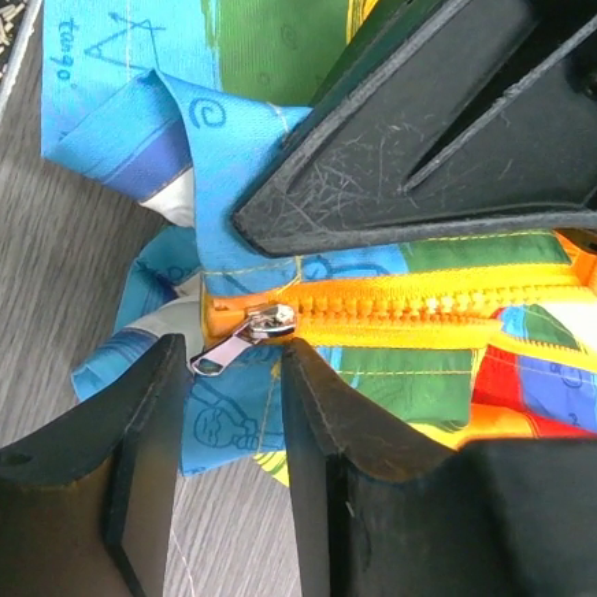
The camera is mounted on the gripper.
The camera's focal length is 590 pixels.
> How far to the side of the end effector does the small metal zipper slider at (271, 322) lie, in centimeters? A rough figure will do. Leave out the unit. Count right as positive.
1
